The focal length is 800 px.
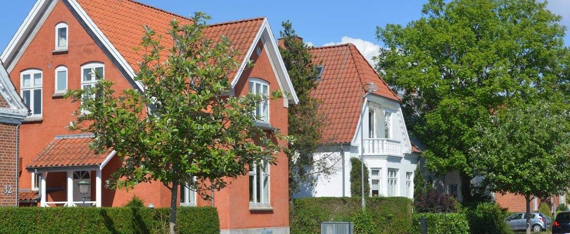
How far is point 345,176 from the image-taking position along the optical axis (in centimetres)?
3581

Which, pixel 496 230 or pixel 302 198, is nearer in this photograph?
pixel 302 198

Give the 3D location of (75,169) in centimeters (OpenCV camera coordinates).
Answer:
(-633, 160, 2425)

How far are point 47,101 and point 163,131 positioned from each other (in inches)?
425

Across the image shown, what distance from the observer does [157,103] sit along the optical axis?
1852cm

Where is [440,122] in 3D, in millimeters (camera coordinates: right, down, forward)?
(7846, 299, 40531)

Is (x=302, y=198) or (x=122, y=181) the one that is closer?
(x=122, y=181)

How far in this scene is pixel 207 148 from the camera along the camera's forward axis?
711 inches

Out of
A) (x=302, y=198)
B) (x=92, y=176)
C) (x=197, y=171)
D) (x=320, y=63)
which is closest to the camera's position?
(x=197, y=171)

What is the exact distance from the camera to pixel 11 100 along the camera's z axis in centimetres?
2166

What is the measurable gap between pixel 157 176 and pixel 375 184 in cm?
2107

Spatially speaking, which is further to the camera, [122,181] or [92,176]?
[92,176]

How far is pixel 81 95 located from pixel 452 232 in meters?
18.9

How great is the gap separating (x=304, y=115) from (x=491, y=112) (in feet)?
41.1

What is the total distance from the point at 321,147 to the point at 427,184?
9638 mm

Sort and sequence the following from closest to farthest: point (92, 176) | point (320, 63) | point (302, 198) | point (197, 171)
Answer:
point (197, 171), point (92, 176), point (302, 198), point (320, 63)

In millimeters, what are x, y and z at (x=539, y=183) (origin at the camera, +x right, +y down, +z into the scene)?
(11493, 2994, 36312)

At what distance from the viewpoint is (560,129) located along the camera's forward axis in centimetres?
3681

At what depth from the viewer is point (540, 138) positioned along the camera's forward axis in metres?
36.4

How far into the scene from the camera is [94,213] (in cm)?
2027

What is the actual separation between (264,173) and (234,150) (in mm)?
10849

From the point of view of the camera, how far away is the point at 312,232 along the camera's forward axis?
1261 inches

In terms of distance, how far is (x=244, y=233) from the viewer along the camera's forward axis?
27531mm
